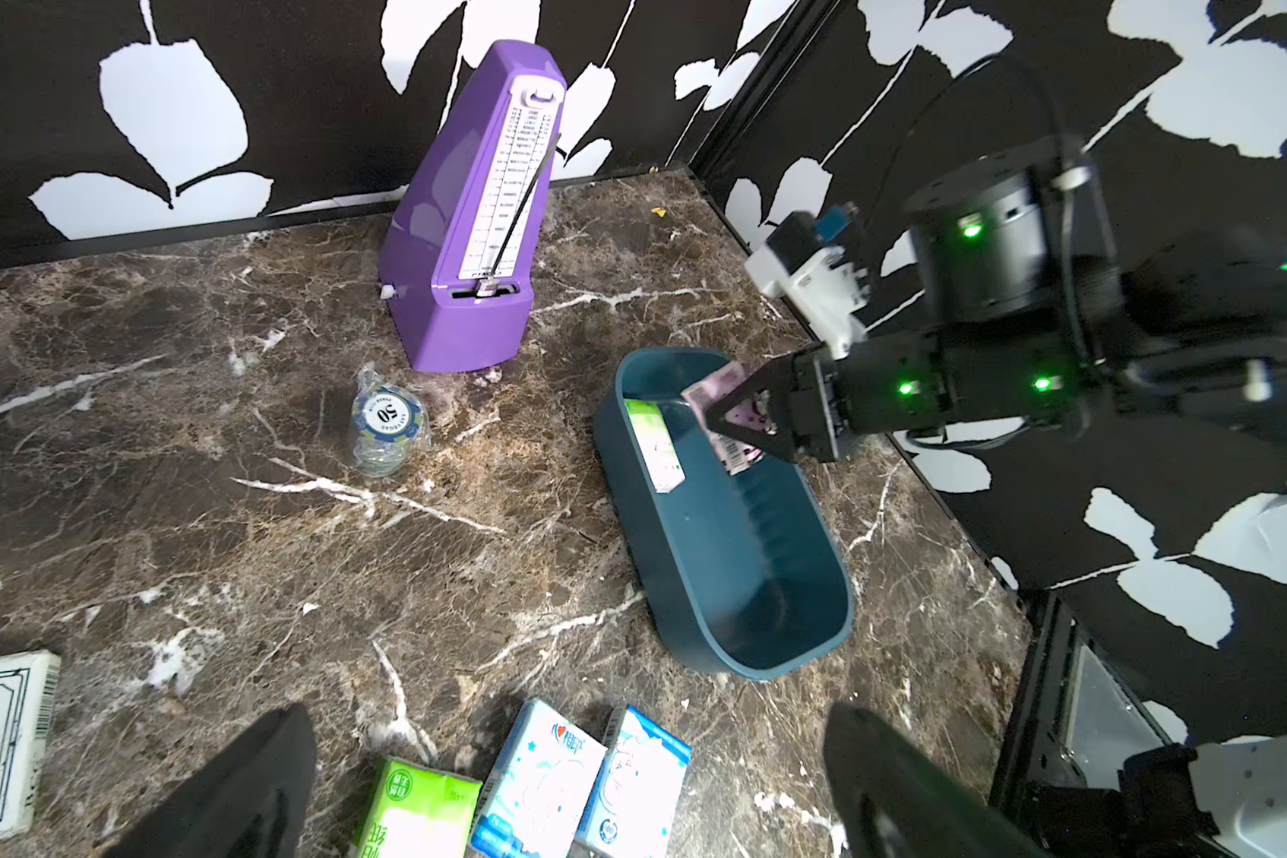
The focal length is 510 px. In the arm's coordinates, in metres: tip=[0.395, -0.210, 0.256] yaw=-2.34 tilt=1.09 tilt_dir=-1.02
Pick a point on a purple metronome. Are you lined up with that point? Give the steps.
Purple metronome: pixel (457, 251)
Going straight down, the gripper lands at: (400, 768)
Gap right in the image ≈ -0.023 m (measured parallel to the ground, though from here the point appears right of the landing spot)
Gap up in the image ≈ 0.273 m
Image right, in the arm's axes = (cos(yaw), sin(yaw)) = (cos(-2.34), sin(-2.34)) = (-0.696, -0.718)
Image up, in the arm's axes = (-sin(yaw), cos(yaw)) = (0.718, -0.696)
Move = gap right · image right + gap up · image up = -0.023 · (-0.696, -0.718) + 0.273 · (0.718, -0.696) = (0.212, -0.173) m
New position = tip + move = (0.395, -0.210) + (0.212, -0.173) = (0.607, -0.383) m
Distance to move = √(0.212² + (-0.173)²) = 0.274 m
Lined up (within 0.02 m)? 0.274 ≥ 0.02, so no
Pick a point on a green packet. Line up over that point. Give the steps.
Green packet: pixel (417, 824)
Going straight down, the gripper lands at: (400, 768)
Gap right in the image ≈ 0.012 m
Gap up in the image ≈ -0.023 m
Image right, in the arm's axes = (cos(yaw), sin(yaw)) = (cos(-2.34), sin(-2.34)) = (-0.696, -0.718)
Image up, in the arm's axes = (-sin(yaw), cos(yaw)) = (0.718, -0.696)
Move = gap right · image right + gap up · image up = 0.012 · (-0.696, -0.718) + (-0.023) · (0.718, -0.696) = (-0.025, 0.007) m
New position = tip + move = (0.395, -0.210) + (-0.025, 0.007) = (0.370, -0.203) m
Distance to move = √((-0.025)² + 0.007²) = 0.026 m
Already lined up (within 0.02 m)? 0.026 ≥ 0.02, so no
